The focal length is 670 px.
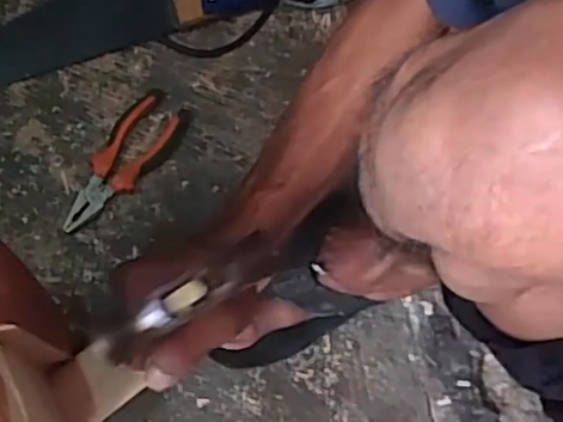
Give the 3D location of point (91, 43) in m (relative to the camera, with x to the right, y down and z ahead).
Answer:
(-0.189, -0.170, 0.643)

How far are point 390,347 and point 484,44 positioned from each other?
0.450 m

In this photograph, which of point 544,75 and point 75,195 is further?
point 75,195

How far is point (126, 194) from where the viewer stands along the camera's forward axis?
2.026 ft

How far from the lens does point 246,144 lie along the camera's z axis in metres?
0.666

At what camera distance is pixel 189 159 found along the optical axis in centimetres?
64.7

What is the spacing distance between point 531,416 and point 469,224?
0.471 meters

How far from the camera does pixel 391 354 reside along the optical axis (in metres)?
0.648

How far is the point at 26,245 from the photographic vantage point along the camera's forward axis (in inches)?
22.90

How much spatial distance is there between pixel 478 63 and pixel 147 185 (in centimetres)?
43.9

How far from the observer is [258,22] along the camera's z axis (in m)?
0.714

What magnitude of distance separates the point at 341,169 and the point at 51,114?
1.035ft

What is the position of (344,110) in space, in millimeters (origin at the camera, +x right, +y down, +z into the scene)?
(37, -64, 443)

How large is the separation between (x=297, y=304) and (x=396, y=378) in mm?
117

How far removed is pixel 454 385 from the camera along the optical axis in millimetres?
649

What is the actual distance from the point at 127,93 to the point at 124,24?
72mm

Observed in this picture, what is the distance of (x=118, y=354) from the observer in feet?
0.997

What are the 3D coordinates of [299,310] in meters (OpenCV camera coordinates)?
(0.010, 0.082, 0.601)

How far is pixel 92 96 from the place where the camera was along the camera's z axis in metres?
0.637
